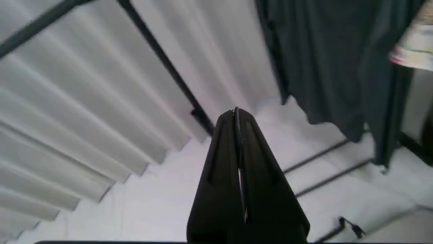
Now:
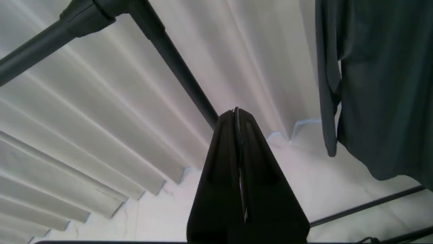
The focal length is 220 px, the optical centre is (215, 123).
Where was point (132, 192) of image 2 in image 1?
[119, 176]
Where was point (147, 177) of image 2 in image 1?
[132, 160]
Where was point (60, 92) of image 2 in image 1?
[50, 79]
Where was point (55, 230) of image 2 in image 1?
[45, 220]
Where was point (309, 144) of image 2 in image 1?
[270, 117]
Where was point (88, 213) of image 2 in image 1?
[79, 199]
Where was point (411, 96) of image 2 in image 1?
[304, 49]
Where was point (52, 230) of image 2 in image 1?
[42, 220]
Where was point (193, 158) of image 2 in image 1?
[171, 139]
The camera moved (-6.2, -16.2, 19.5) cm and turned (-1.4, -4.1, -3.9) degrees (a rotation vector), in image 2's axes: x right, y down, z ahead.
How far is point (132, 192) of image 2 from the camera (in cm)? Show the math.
In image 1: (119, 176)
Lens distortion: small
With the camera's turn undone = (119, 176) rotated by (1.4, 4.1, 3.9) degrees = (135, 163)
Parallax in y = 163 - 192 = -29 px
Pixels from centre = 163 - 123 = 40 px
Depth = (focal length * move down - pixels from centre * move ahead) / parallax = (220 * (-16.2) - 40 * 19.5) / (-29) = (-3564 - 780) / (-29) = -4344 / (-29) = 149.8 cm
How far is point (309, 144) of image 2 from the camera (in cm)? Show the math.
In image 1: (270, 117)
Lens distortion: small
With the camera's turn undone = (270, 117) rotated by (1.4, 4.1, 3.9) degrees = (288, 116)
Parallax in y = 116 - 144 = -28 px
Pixels from centre = 116 - 123 = -7 px
Depth = (focal length * move down - pixels from centre * move ahead) / parallax = (220 * (-16.2) - (-7) * 19.5) / (-28) = (-3564 - (-136.5)) / (-28) = -3427.5 / (-28) = 122.4 cm
